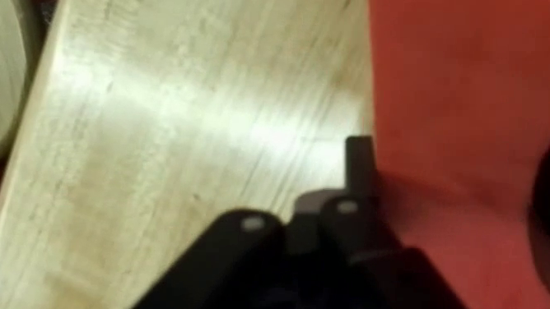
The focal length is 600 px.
What depth would a depth sensor at the camera report for the point at (515, 19)?
A: 5 inches B: 9 inches
A
Tell me the distance from the camera to the toy at (482, 20).
A: 1 inch B: 5 inches C: 3 inches D: 2 inches
B
Estimate the distance from the camera to the point at (526, 184).
A: 5 inches B: 3 inches C: 1 inch
A
Is the point at (133, 43) located more distant from the camera compared to the point at (401, 31)?
A: Yes B: No
A
What is the distance between the camera and the point at (273, 219)?
A: 7 inches B: 5 inches
B
Checking: how far is the point at (415, 221) from my camera right now?
A: 6 inches B: 2 inches C: 3 inches
A
Could you check if the point at (547, 142) is closer to the camera than 9 inches?
A: No B: Yes
B
